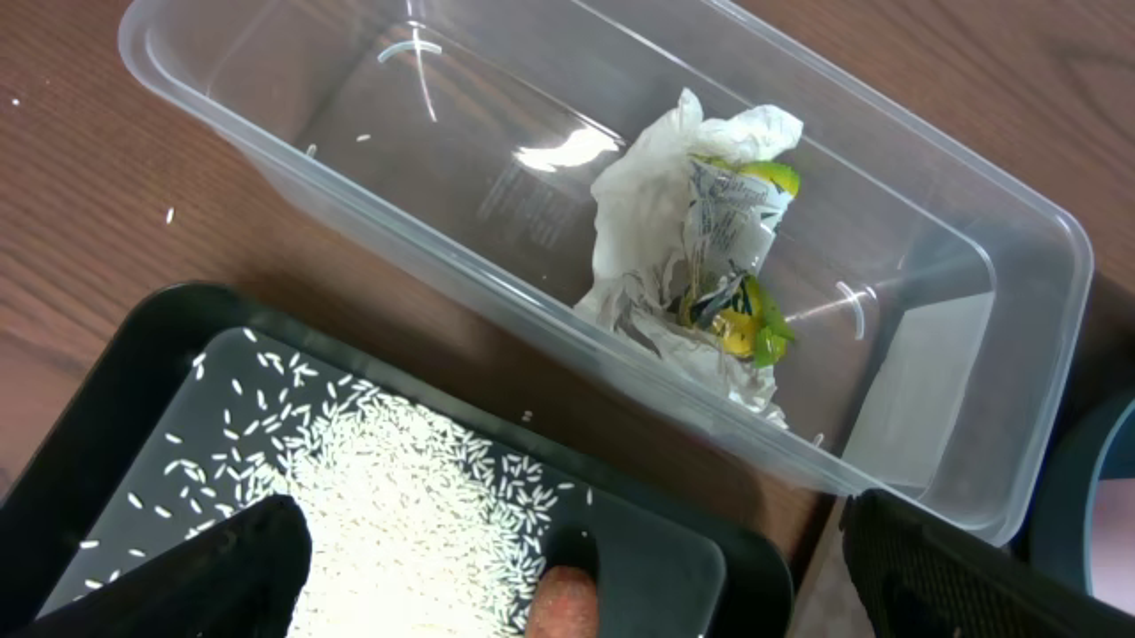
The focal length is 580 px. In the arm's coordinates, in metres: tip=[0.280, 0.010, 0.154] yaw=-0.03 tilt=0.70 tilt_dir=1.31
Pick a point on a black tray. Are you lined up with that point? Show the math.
Black tray: pixel (660, 575)
Going straight down, the gripper lands at: (497, 477)
Offset right in the image ≈ 0.073 m
Offset up in the image ≈ -0.043 m
Image right, in the arm's axes = (cos(yaw), sin(yaw)) = (cos(-0.03), sin(-0.03)) = (1.000, -0.030)
Image up, in the arm's axes = (-sin(yaw), cos(yaw)) = (0.030, 1.000)
Move = offset right × image right + offset up × image up = 0.073 × (1.000, -0.030) + (-0.043) × (0.030, 1.000) = (0.072, -0.045) m
New position = tip + move = (0.280, 0.010) + (0.072, -0.045) = (0.352, -0.035) m
Length of the move = √(0.072² + (-0.045)²) = 0.085 m
Lined up (within 0.02 m)? 0.085 ≥ 0.02, so no
